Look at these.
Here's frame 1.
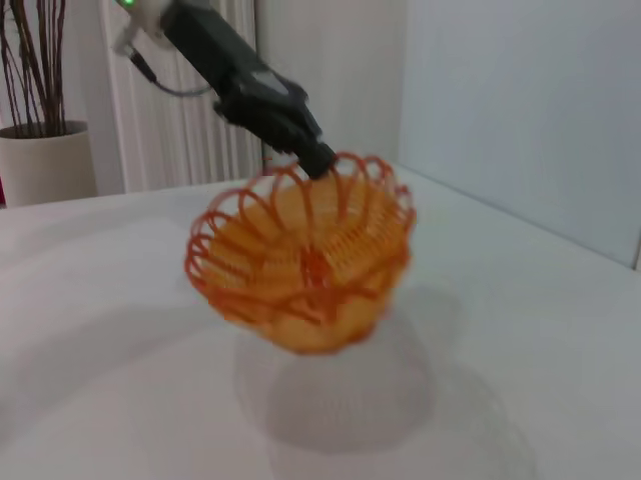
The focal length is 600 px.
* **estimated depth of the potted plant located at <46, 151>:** 74.7 inches
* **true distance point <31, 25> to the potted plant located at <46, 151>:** 18.6 inches
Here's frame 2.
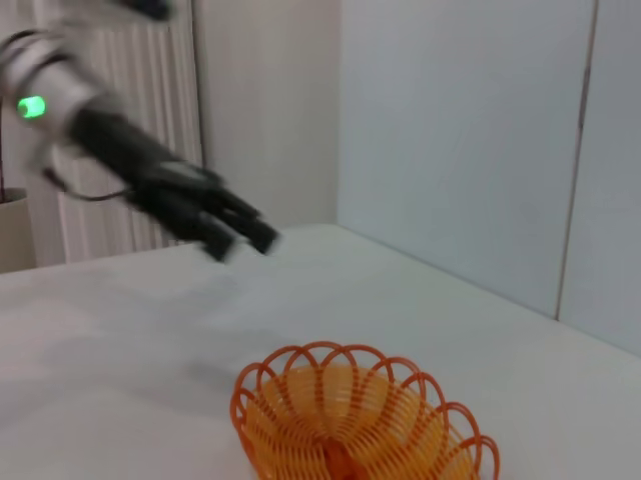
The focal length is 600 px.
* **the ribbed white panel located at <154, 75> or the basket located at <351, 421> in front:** the basket
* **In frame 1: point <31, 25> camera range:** 80.0 inches
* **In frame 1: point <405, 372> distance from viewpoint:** 15.9 inches
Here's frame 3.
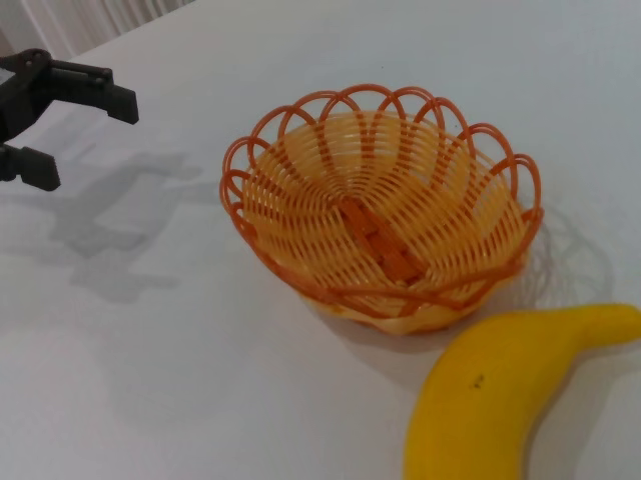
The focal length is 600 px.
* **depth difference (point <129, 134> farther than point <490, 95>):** 3.7 inches
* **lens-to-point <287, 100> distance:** 18.3 inches
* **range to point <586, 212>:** 12.2 inches
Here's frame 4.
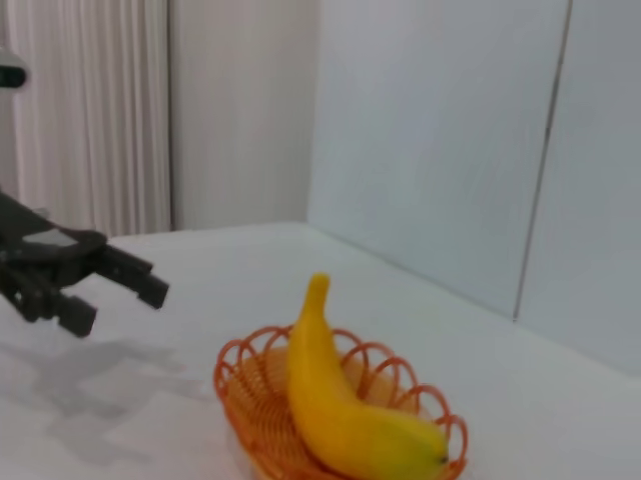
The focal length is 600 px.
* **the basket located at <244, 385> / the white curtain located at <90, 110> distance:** 57.7 inches
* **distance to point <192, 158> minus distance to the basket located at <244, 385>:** 52.2 inches
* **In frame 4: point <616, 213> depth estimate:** 21.2 inches
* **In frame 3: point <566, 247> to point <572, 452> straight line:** 4.0 inches
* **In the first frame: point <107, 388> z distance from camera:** 15.4 inches
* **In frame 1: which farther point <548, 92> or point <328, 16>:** point <328, 16>
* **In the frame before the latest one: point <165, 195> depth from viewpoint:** 16.7 inches
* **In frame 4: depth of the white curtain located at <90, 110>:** 65.8 inches
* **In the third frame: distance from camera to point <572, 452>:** 9.2 inches
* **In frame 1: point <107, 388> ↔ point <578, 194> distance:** 18.4 inches
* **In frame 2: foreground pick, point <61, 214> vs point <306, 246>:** point <306, 246>
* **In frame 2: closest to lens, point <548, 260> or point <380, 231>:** point <548, 260>
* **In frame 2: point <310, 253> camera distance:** 31.6 inches
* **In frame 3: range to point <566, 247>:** 11.7 inches
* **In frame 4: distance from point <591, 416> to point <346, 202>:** 18.5 inches
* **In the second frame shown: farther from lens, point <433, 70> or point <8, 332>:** point <433, 70>
